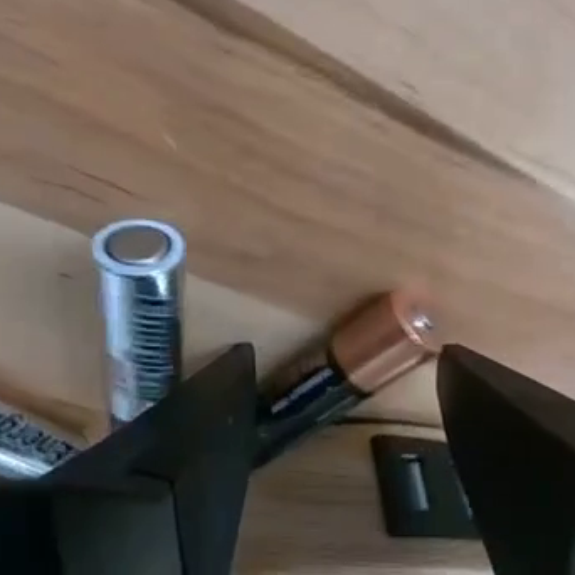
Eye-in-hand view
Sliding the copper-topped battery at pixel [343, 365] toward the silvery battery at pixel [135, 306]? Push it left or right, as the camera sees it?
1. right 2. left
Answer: 2. left
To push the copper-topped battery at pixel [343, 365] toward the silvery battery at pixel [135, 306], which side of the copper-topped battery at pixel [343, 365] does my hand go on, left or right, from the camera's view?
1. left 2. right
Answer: 2. right
